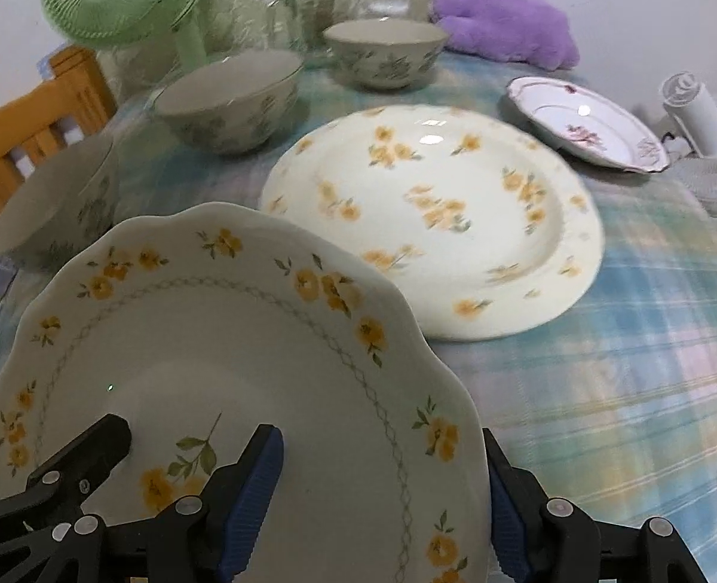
the spot at pixel column 233, row 381 camera depth ... 12.7 cm.
distance camera to the spot at pixel column 359, row 146 ... 25.1 cm.
farther one between the spot at pixel column 631, row 185 and the spot at pixel column 585, row 426 ... The spot at pixel column 631, row 185.
the spot at pixel column 416, row 273 or the spot at pixel column 85, row 436 in front ... The spot at pixel column 85, row 436.
